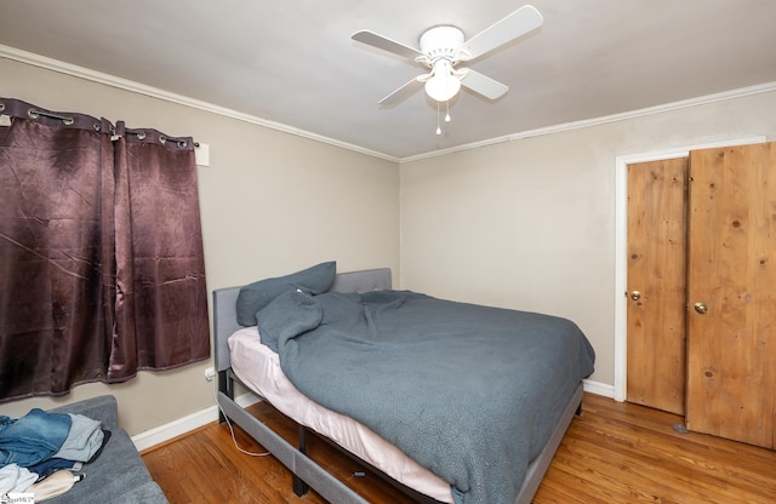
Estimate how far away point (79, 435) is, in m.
1.547
